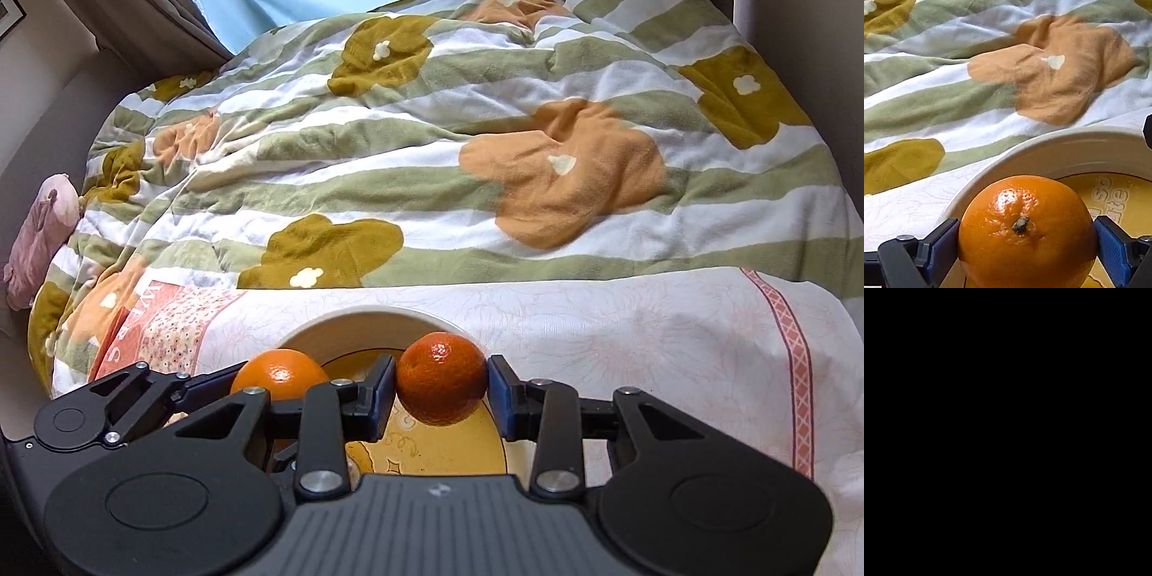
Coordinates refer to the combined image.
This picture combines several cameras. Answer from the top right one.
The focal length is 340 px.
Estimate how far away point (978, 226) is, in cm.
12.7
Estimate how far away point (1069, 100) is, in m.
0.52
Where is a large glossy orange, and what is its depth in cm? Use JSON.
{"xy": [1027, 242], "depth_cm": 12.0}
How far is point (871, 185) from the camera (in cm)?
46.2
